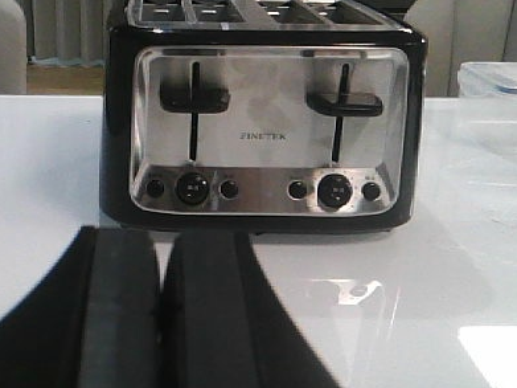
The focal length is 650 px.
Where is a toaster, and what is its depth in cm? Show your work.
Location: (265, 111)
Edge pixels: (104, 108), (419, 116)
Size in pixels = √((419 - 104)² + (116 - 108)²) = 315 px
Physical size ≈ 25.0 cm
Depth = focal length · physical size / size in pixels = 650 · 25.0 / 315 = 51.6 cm
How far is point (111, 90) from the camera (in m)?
0.514
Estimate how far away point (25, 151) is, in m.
0.729
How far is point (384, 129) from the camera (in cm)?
51.7
